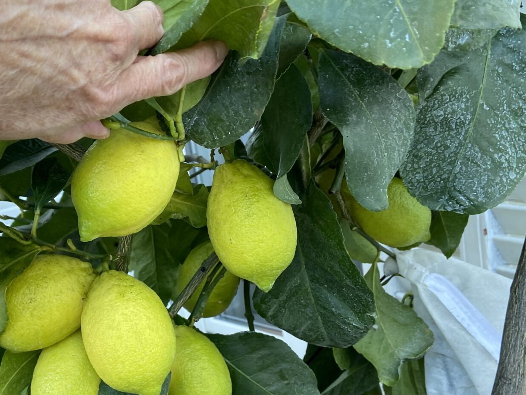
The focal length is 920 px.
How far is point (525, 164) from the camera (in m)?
0.62
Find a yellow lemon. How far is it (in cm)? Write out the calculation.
Location: (250, 225)
Edges: (229, 163), (271, 286)
Span in the image = √((271 − 229)² + (286 − 163)²) = 130 px
True span ≈ 8.4 cm
Depth = focal length × true span / span in the image = 920 × 8.4 / 130 = 59.4 cm
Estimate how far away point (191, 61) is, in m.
0.53
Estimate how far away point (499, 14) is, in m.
0.48
